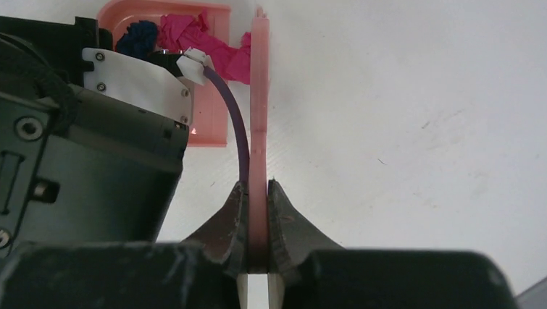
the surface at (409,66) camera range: 14 in
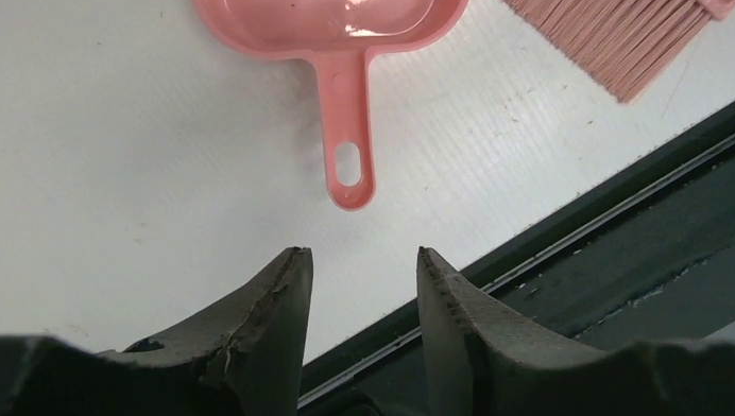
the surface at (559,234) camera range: 12 in
